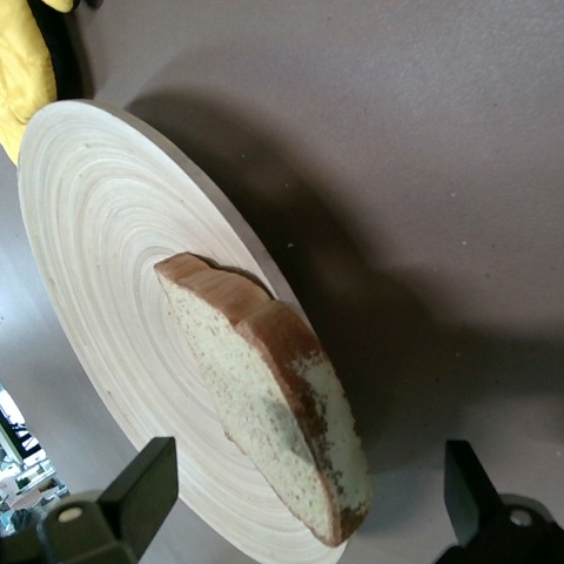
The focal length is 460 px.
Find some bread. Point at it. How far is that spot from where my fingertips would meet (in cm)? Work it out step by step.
Where the fingertips would meet: at (315, 449), depth ≈ 16.4 cm
Bread: at (277, 394), depth ≈ 14.3 cm
Forward = object depth - fingertip depth = 14.3 - 16.4 = -2.1 cm
Right of the fingertips ≈ -1.0 cm
Down from the fingertips ≈ -2.5 cm
Straight-line distance = √(forward² + right² + down²) = √((-2.1)² + (-1.0)² + (-2.5)²) = 3.4 cm
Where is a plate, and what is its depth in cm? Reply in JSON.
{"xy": [115, 200], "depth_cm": 25.0}
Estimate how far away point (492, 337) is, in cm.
16.1
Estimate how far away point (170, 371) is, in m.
0.325
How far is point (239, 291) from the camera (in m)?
0.165
